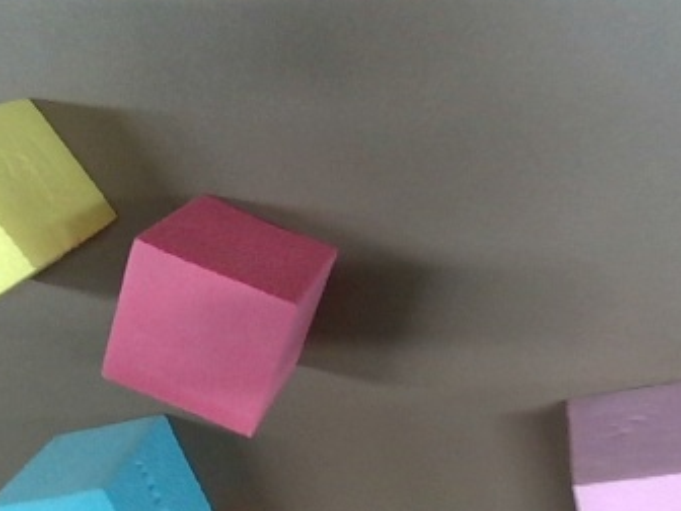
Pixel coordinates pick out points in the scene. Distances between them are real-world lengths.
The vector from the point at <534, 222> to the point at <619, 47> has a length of 70 millimeters.
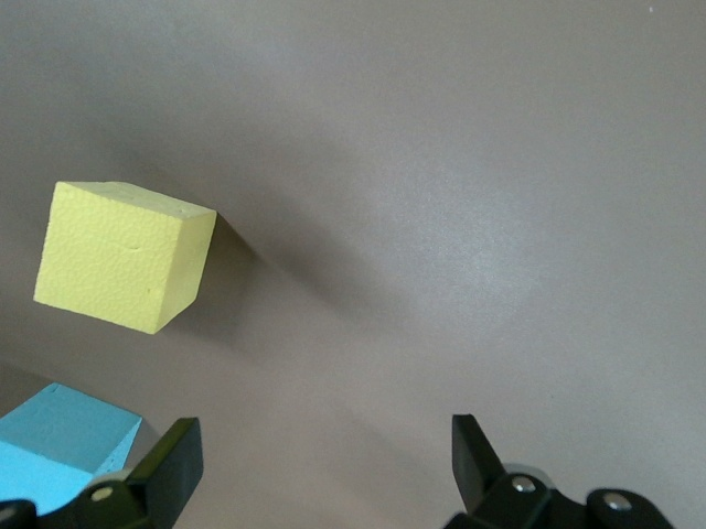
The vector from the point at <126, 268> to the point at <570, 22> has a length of 276 millimeters.
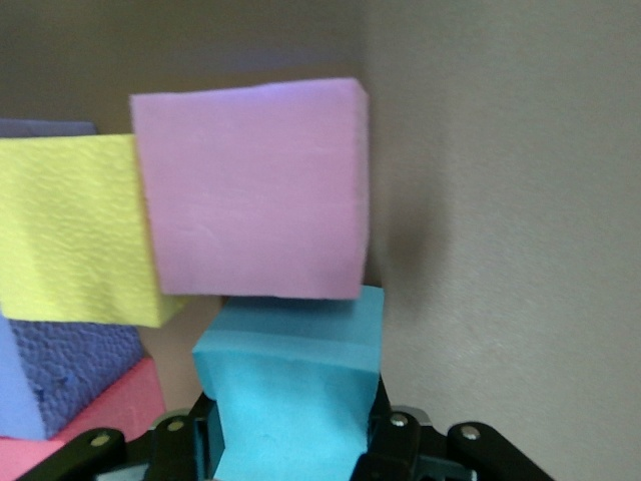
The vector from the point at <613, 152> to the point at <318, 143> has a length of 117 millimeters.
